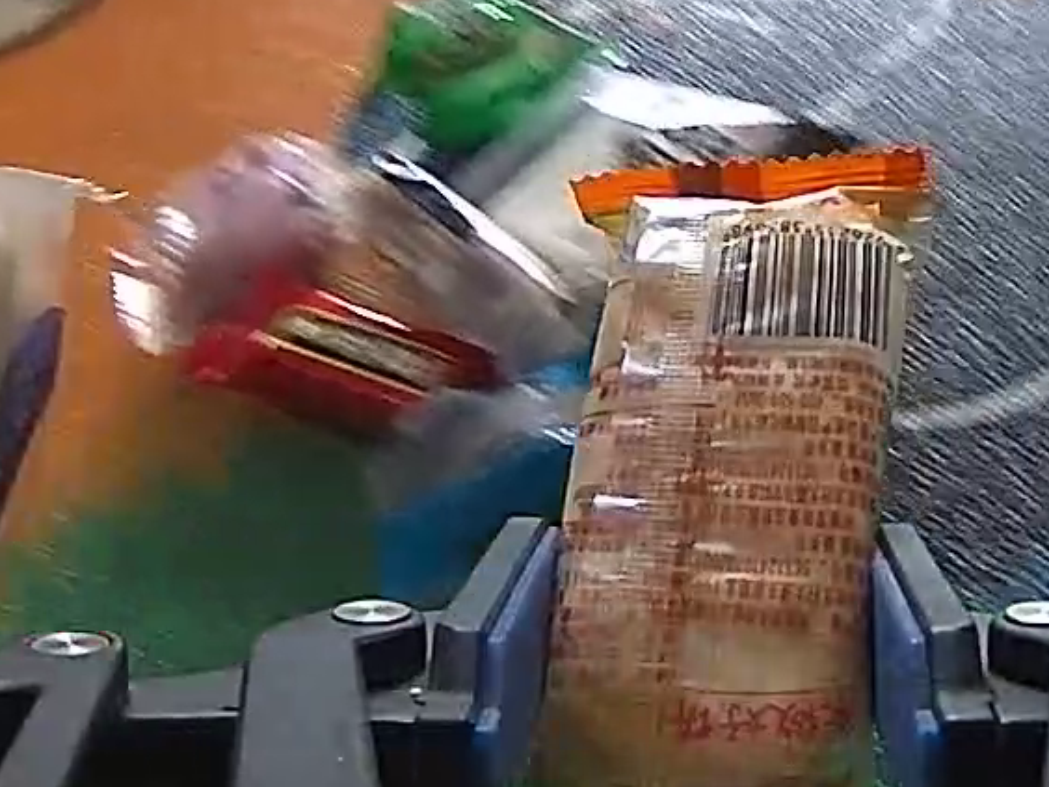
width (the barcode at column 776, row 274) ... 1.3 centimeters
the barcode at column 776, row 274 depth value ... 14.8 centimeters
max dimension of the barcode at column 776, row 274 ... 2.0 centimeters
